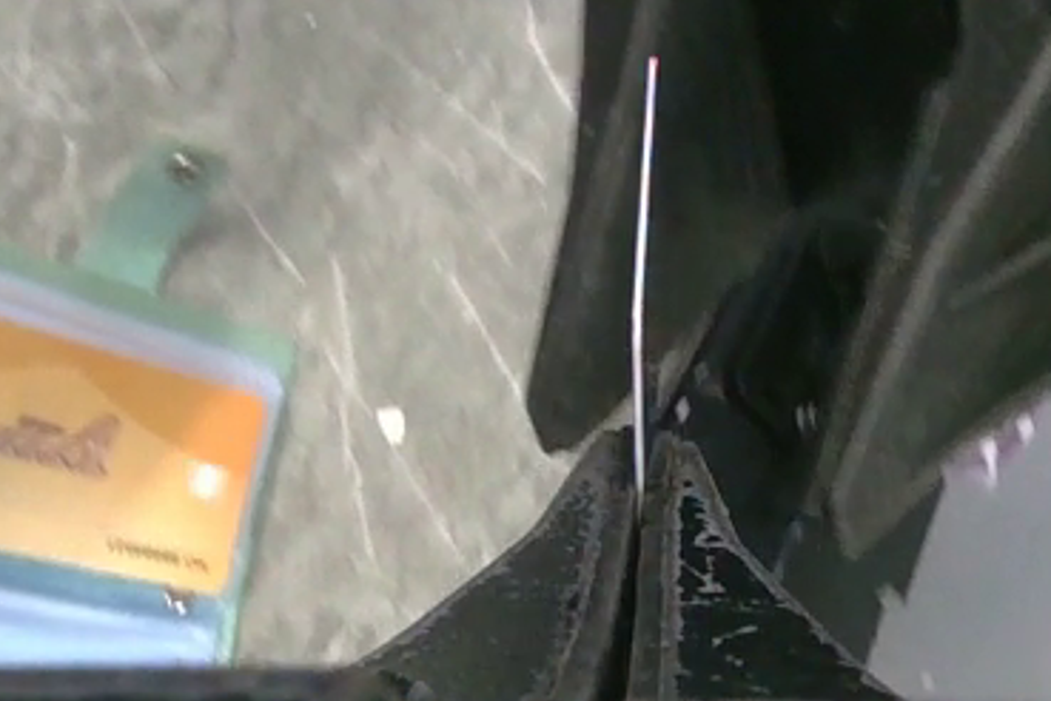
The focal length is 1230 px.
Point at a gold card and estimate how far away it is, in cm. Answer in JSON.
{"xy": [64, 454], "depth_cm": 29.6}
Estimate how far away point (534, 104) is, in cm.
46.1
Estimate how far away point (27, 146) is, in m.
0.33
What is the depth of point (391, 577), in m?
0.36
